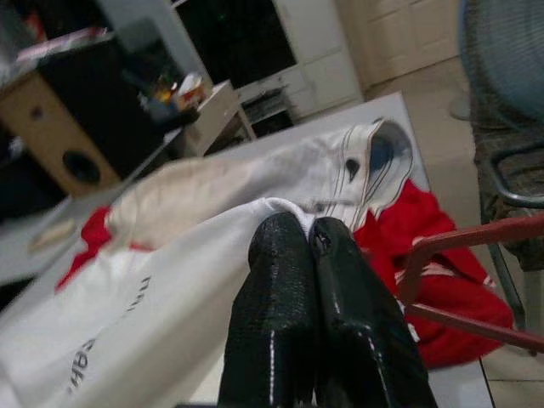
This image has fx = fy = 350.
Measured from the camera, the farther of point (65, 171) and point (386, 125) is point (65, 171).
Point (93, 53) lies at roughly 884 mm from the camera.
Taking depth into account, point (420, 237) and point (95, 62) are 929 mm apart.
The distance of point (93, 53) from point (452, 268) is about 976 mm.
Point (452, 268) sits 272 mm from the camera.
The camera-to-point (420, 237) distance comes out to 287 mm.
